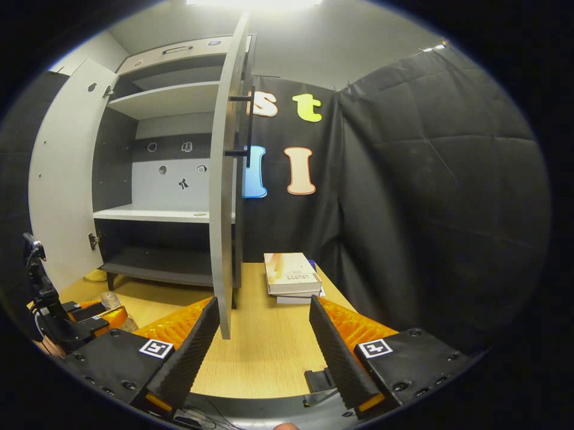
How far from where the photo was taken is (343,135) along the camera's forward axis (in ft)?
3.407

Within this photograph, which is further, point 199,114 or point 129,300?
point 199,114

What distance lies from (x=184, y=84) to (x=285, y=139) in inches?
25.85

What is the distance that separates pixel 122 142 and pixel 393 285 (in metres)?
1.290

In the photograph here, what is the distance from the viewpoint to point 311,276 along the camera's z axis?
62.2 cm

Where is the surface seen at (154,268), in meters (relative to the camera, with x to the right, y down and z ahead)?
(-0.437, 0.205, 0.500)

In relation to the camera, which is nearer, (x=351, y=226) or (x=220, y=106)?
(x=220, y=106)

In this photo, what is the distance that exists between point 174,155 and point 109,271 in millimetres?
571

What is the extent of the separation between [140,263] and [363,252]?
3.201 feet

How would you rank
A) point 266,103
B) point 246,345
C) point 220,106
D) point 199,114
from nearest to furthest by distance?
point 220,106 < point 246,345 < point 199,114 < point 266,103

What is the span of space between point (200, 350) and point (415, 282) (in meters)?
0.788

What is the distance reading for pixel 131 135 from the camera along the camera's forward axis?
51.4 centimetres

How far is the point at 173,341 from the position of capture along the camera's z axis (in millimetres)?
67

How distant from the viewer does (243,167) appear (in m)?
0.446

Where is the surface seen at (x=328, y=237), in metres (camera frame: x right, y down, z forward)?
(0.241, 0.148, 1.071)

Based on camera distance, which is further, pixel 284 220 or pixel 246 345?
pixel 284 220

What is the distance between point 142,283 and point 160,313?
23.7 cm

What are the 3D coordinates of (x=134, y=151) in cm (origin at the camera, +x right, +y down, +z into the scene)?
(-61.6, -30.7, 55.7)

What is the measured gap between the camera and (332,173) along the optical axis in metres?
1.068

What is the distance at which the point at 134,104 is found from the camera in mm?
381

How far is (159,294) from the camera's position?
529 mm

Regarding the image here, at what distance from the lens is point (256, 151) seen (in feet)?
2.774

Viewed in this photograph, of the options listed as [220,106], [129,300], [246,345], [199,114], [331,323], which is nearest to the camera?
[331,323]
